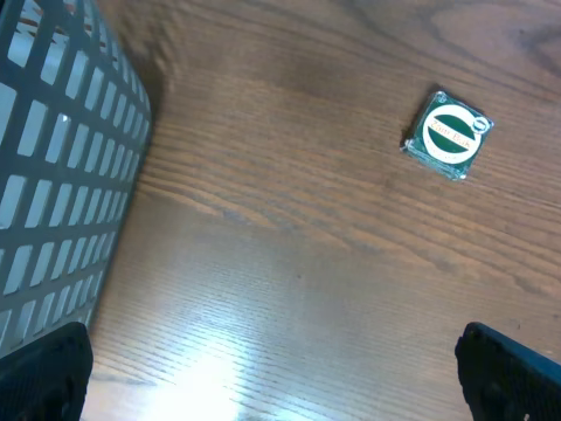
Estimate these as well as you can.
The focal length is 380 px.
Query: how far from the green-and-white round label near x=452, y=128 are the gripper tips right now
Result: Approx. 13.1 in.
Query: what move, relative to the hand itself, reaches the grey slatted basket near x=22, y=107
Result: Left: 4.4 in, up: 1.6 in, forward: 4.0 in.
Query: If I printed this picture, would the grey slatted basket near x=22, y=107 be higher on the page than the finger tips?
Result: Yes.
